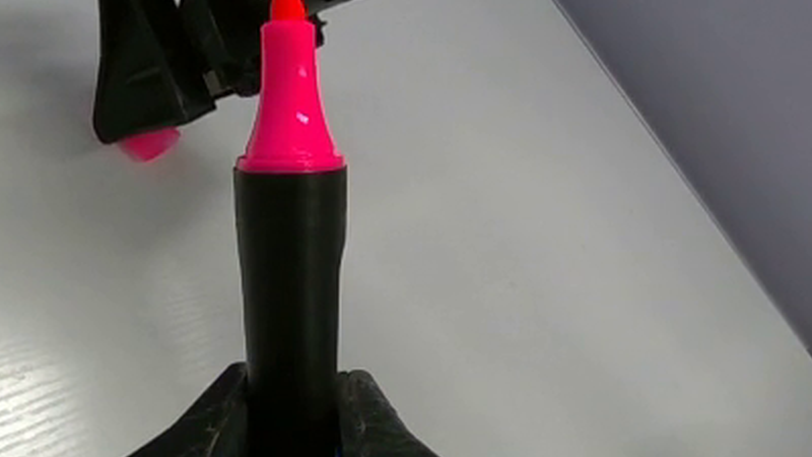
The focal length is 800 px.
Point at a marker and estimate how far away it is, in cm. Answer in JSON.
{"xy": [291, 173], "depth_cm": 11.3}
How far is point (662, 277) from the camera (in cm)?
59.2
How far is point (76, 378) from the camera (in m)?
0.319
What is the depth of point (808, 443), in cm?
58.1
